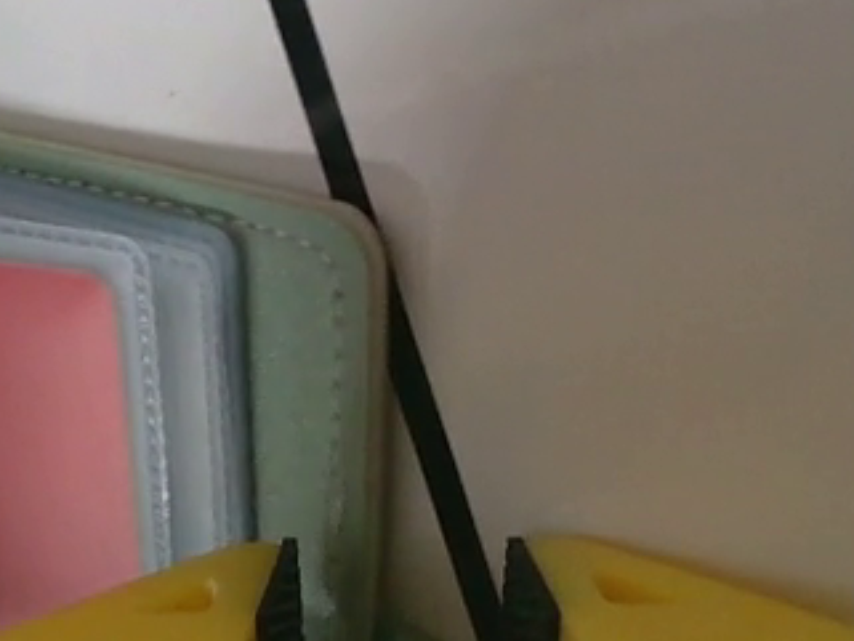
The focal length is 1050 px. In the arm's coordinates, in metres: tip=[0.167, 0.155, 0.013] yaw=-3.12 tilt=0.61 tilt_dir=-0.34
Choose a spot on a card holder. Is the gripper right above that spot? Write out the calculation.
Card holder: at (317, 384)
Spot straight below the gripper: (434, 565)
Offset right in the picture ≈ -0.009 m
Offset up in the picture ≈ 0.018 m
Picture right, in the arm's axes = (cos(yaw), sin(yaw)) = (cos(-3.12), sin(-3.12)) = (-1.000, -0.022)
Picture up, in the arm's axes = (-sin(yaw), cos(yaw)) = (0.022, -1.000)
Move = offset right · picture right + offset up · picture up = -0.009 · (-1.000, -0.022) + 0.018 · (0.022, -1.000) = (0.009, -0.018) m
Goal = tip + move = (0.167, 0.155) + (0.009, -0.018) = (0.176, 0.137) m
Length of the move = √(0.009² + (-0.018)²) = 0.02012 m
Lined up (within 0.02 m)? 0.02012 ≥ 0.02, so no
